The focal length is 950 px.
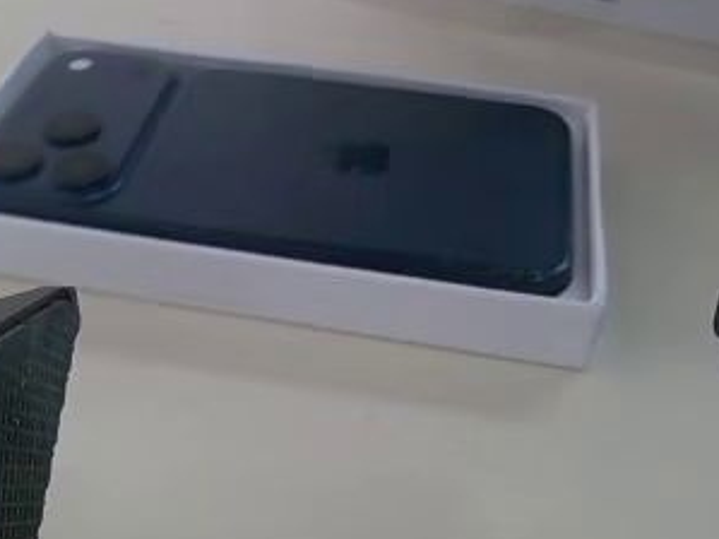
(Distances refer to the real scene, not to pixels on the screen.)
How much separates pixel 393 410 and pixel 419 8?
19.3 centimetres

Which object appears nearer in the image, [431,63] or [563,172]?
[563,172]

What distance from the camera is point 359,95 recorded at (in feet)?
0.86

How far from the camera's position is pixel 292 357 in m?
0.23

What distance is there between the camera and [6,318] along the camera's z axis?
85mm

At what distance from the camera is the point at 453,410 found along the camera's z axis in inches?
8.79

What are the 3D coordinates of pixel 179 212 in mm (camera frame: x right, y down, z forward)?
(-43, -14, 225)

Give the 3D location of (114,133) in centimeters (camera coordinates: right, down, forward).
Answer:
(-6.4, -3.6, 24.4)

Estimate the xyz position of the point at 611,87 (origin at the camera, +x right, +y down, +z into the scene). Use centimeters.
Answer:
(8.8, -6.3, 33.1)

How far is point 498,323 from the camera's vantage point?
22.3 centimetres

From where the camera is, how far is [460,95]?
266 millimetres

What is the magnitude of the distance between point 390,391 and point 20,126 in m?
0.12

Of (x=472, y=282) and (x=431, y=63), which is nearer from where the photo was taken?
(x=472, y=282)

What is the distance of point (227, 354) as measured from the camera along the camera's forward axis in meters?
0.23

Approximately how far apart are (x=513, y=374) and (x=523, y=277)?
0.03m

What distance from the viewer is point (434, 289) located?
0.22 metres

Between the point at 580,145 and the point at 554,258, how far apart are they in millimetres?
62

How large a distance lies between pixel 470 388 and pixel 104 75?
13.5 cm

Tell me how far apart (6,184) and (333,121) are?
0.282 ft

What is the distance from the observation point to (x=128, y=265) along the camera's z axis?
22.9cm
